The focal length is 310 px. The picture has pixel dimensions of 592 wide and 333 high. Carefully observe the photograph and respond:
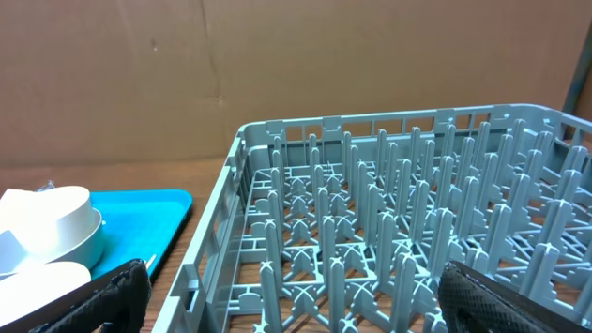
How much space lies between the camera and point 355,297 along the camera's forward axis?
274mm

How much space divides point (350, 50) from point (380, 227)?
1.255 ft

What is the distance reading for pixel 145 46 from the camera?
549 mm

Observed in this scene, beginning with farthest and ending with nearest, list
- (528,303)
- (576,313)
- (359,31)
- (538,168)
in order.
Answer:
(359,31) → (538,168) → (576,313) → (528,303)

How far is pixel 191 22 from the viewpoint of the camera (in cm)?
53.0

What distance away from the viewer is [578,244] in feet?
1.09

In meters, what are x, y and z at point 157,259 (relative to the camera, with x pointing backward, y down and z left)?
(-0.351, 0.108, 0.162)

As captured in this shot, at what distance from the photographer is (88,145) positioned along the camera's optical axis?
2.129 ft

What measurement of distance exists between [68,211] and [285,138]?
1.027 ft

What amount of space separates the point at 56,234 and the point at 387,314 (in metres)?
0.34

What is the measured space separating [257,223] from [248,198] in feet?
0.25

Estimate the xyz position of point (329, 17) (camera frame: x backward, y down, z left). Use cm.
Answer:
(-52.4, -25.8, -5.8)

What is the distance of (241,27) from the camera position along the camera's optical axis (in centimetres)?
53.3

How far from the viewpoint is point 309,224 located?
404 mm

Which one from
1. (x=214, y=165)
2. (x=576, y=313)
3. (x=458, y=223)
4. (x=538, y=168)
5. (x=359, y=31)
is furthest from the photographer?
(x=214, y=165)

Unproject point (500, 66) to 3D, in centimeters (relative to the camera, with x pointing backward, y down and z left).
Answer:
(-55.7, -18.5, -37.6)

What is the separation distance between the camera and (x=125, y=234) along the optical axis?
16.41 inches

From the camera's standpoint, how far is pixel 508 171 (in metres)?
0.45

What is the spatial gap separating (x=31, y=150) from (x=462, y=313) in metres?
0.86

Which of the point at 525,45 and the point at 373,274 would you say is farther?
the point at 525,45

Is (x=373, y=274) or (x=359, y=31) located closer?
(x=373, y=274)

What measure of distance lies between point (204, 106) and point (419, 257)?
46.8cm

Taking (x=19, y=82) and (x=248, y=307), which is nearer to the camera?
(x=248, y=307)
